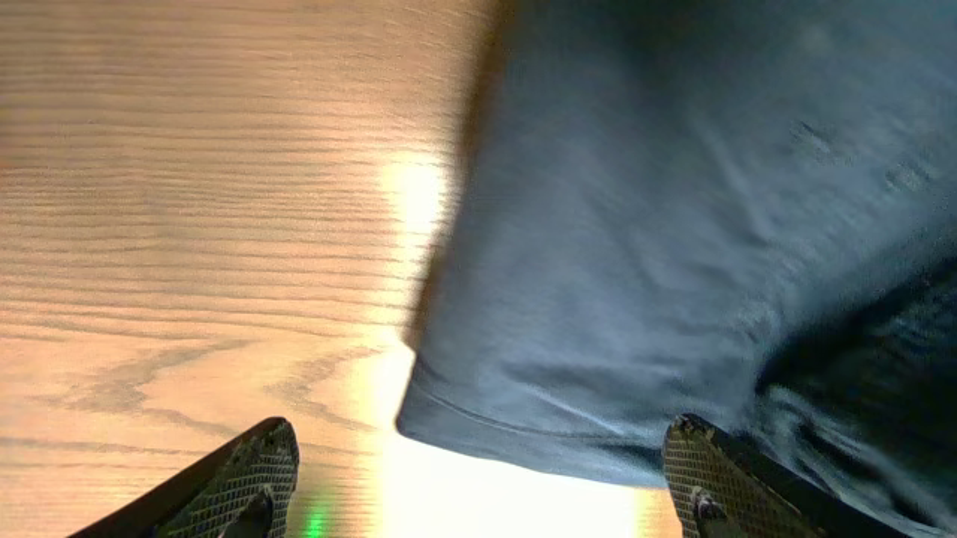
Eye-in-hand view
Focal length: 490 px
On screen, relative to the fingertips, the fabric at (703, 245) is higher.
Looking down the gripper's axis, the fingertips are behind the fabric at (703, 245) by 11 cm.
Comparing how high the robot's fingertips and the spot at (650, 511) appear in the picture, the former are higher.
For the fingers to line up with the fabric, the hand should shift 9 cm right.
